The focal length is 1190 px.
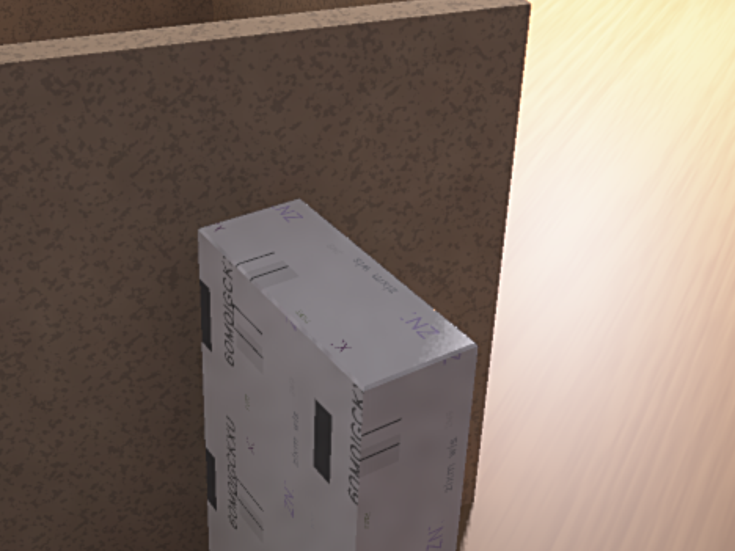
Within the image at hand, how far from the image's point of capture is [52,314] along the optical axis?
38.3 centimetres

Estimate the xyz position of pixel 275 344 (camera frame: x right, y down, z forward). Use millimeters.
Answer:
(-25, 19, 331)

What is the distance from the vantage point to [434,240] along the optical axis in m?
0.424

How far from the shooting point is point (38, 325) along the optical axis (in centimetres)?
38.3

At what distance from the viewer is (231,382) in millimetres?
366

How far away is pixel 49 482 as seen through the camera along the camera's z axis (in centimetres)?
42.0

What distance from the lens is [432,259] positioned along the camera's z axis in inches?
16.87

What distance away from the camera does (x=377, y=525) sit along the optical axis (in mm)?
326

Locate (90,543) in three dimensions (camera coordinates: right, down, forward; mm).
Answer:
(-102, 99, 442)

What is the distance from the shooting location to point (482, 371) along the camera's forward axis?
0.468 metres

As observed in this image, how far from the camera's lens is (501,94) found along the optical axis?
1.315ft
